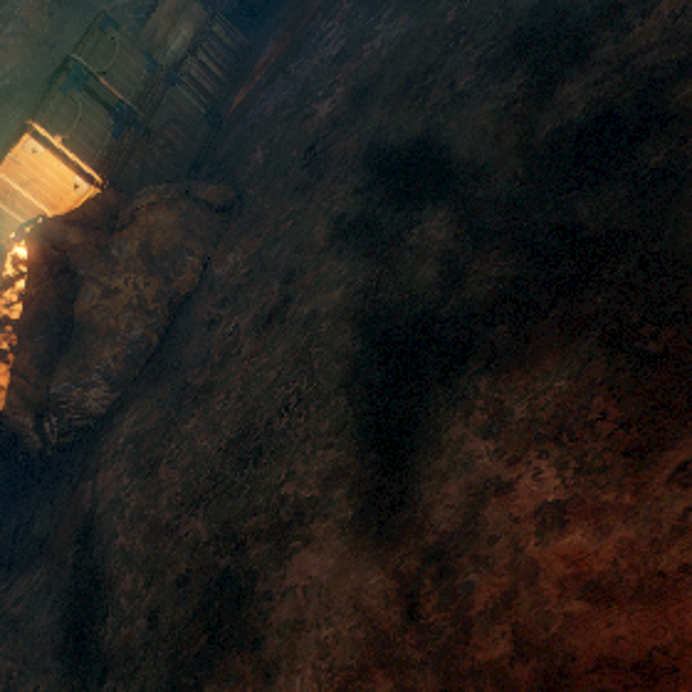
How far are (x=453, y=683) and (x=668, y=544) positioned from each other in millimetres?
812

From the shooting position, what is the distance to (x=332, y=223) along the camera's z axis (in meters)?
5.91

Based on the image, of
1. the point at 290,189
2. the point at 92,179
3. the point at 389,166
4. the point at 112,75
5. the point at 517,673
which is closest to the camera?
the point at 517,673

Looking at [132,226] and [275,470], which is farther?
[132,226]

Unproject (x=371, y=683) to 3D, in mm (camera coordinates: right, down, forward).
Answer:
(101, 1310, 2973)

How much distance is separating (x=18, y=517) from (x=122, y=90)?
5004mm

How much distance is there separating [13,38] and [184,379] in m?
7.21

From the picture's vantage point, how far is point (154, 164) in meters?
9.18

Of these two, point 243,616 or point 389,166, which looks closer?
point 243,616

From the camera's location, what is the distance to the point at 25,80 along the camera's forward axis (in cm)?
1099

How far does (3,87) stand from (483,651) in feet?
34.8

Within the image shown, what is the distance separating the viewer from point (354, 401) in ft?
13.9

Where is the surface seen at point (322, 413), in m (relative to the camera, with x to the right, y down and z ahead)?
(-0.15, 0.38, 4.29)

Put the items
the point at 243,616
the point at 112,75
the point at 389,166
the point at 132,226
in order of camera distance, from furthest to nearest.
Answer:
the point at 112,75 > the point at 132,226 > the point at 389,166 > the point at 243,616

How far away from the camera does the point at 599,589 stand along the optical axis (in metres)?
2.63

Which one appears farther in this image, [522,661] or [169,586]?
[169,586]

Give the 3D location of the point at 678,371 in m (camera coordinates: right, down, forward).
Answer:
(1.11, 0.13, 3.09)

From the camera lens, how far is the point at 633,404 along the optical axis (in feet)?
10.2

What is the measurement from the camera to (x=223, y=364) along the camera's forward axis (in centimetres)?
565

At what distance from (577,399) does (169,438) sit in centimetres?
310

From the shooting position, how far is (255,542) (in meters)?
3.96

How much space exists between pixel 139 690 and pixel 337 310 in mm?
2472

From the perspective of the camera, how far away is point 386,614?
316cm
